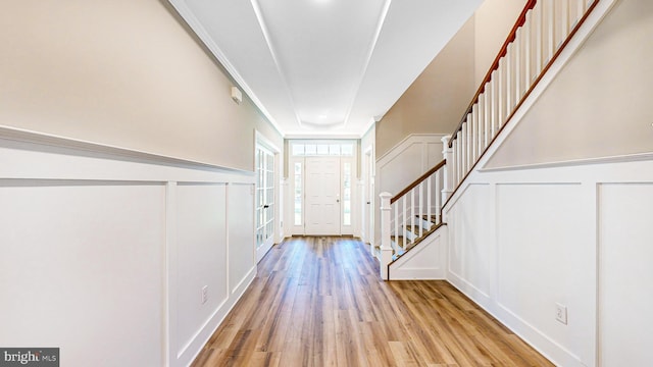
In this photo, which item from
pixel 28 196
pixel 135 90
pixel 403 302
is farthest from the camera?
pixel 403 302

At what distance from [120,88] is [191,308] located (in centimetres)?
141

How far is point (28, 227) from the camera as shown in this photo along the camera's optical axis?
83 cm

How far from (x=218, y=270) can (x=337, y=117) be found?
10.7 feet

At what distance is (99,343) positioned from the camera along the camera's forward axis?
1.09 meters

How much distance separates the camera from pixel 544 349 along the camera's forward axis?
187 centimetres

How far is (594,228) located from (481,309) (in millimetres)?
1400

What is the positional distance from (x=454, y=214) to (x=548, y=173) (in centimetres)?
135

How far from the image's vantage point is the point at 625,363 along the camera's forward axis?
1386 millimetres

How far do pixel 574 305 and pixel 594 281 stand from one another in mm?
226

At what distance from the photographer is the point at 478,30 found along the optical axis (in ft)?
15.1

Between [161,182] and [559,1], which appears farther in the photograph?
[559,1]

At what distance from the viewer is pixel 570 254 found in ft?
5.52

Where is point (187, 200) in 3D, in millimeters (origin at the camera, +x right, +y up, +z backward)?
(-923, -112, -1783)

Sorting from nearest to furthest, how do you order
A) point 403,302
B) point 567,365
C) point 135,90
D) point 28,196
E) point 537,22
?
1. point 28,196
2. point 135,90
3. point 567,365
4. point 537,22
5. point 403,302

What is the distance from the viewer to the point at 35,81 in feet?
2.79

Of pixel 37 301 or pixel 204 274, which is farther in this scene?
pixel 204 274

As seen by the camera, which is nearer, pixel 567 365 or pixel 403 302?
pixel 567 365

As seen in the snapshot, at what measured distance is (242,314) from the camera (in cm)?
250

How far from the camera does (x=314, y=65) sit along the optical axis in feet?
8.91

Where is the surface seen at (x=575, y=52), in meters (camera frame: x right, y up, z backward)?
(1.53, 0.81, -1.65)

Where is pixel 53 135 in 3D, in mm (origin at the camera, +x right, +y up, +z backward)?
(-906, 161, -893)

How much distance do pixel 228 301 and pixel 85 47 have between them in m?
2.19
